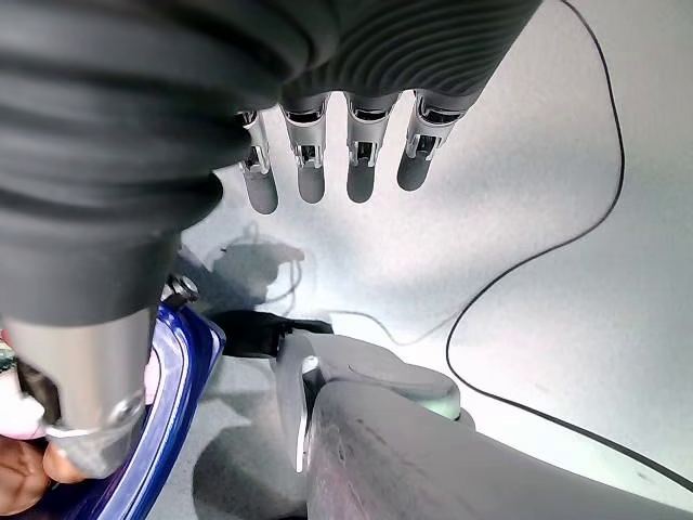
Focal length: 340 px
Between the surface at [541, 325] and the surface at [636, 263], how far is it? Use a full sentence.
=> As the crow flies, the surface at [636, 263] to the surface at [541, 325] is 8.9 inches.
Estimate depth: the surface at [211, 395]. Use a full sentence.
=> From where the picture was taken, the surface at [211, 395] is about 23.4 inches away.
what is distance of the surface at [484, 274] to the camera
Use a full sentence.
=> The camera sees the surface at [484, 274] at a depth of 25.6 inches.
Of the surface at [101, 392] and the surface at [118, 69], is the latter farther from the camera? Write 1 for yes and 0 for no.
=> 0
